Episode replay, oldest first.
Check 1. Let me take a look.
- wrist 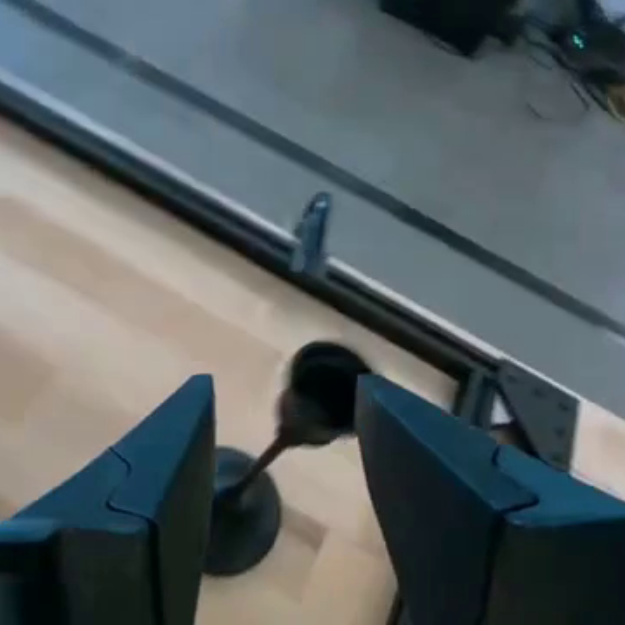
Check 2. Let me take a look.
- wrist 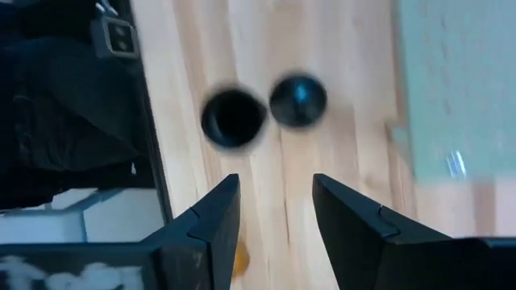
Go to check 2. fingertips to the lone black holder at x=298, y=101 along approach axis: 19.8 centimetres.
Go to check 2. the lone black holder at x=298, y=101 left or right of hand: Right.
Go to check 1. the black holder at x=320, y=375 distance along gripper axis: 6.8 centimetres.
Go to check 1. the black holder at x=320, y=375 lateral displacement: Right: 1.3 centimetres.
